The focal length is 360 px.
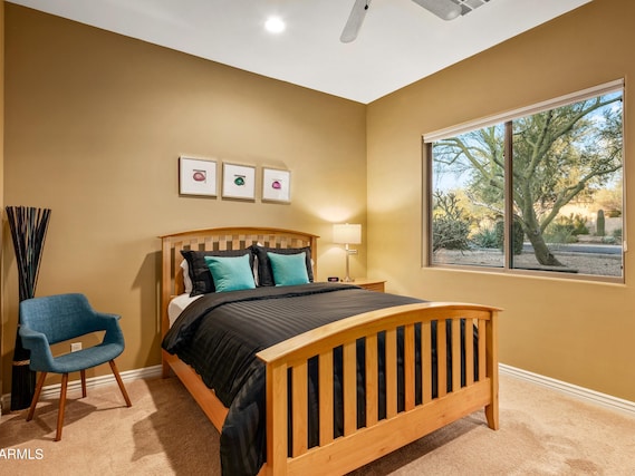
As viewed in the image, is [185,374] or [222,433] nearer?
[222,433]

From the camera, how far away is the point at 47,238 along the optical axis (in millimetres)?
2740

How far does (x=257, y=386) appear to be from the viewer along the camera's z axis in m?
1.50

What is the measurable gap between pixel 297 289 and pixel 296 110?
2131 millimetres

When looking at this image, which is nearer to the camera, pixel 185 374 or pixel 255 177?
pixel 185 374

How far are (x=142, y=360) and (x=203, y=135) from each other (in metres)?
2.08

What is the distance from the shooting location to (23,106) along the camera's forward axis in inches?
106

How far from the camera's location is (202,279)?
2.97 metres

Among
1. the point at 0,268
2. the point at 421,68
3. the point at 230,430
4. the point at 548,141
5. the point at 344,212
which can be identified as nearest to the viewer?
the point at 230,430

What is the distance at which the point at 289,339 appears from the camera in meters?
1.60

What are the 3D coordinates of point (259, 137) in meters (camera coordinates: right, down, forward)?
(-0.60, -1.04, 3.77)

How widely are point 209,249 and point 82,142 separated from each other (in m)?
1.32

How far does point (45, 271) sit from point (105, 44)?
6.18 feet

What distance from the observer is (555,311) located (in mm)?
2837

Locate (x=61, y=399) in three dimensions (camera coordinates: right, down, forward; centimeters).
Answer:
(-153, 97, 219)

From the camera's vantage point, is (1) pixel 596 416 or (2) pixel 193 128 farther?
(2) pixel 193 128

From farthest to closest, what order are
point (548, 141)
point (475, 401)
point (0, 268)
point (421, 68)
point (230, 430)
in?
1. point (421, 68)
2. point (548, 141)
3. point (0, 268)
4. point (475, 401)
5. point (230, 430)

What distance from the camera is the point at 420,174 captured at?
3.94 meters

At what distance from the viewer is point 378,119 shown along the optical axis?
4.46 meters

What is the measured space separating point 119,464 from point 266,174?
8.76ft

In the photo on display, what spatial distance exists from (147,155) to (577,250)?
363 cm

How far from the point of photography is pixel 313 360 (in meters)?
1.62

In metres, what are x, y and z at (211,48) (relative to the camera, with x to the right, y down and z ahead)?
(-0.94, -1.69, 3.24)
